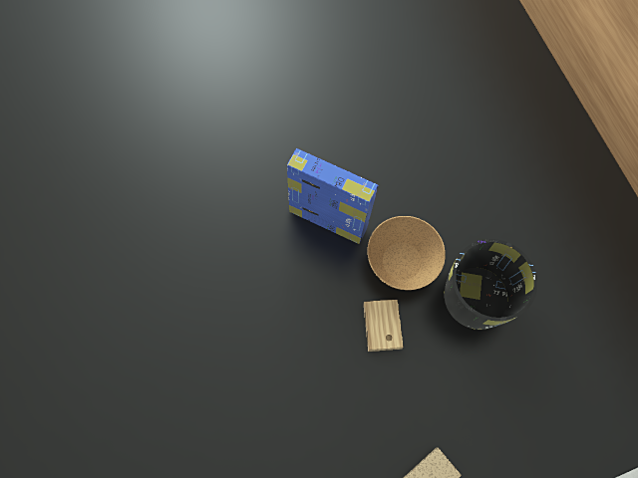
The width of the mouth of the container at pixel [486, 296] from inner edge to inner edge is 92 mm.
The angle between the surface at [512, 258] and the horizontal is 87°.
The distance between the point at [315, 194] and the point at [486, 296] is 261 mm.
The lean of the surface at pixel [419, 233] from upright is 34°.
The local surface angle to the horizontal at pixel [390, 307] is 0°.
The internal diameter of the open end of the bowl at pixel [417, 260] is 95 mm.
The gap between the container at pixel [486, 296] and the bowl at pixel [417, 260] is 10 mm.
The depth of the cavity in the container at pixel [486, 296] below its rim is 81 mm.
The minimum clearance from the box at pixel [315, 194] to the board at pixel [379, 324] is 81 mm.
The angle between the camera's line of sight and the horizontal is 70°.
